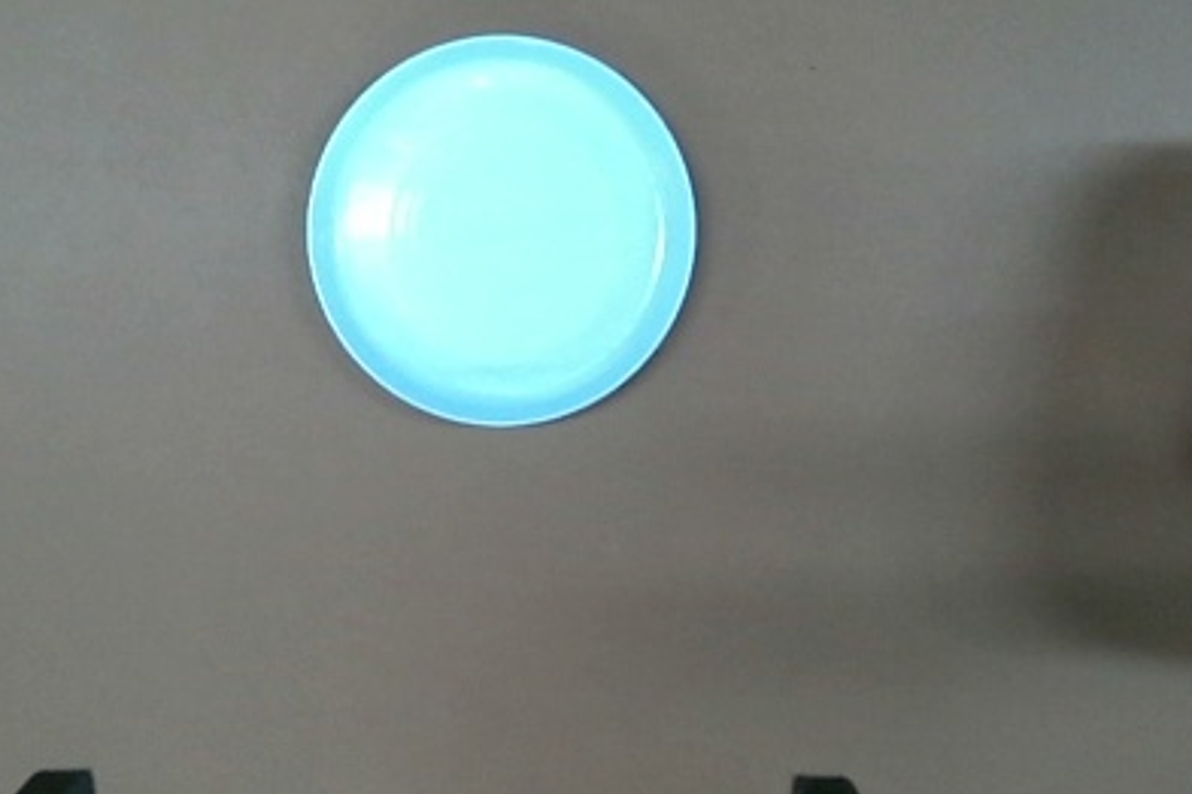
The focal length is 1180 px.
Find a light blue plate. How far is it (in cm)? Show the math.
Pixel: (501, 201)
Opposite edges: (364, 93), (639, 367)
Size in the image = sqrt((639 - 364)^2 + (367 - 93)^2) = 388 px
Real size ≈ 18.6 cm
Depth = focal length * real size / size in the image = 1180 * 18.6 / 388 = 56.6 cm
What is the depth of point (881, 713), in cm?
59.8
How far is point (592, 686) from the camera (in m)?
0.60
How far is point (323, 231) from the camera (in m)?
0.57
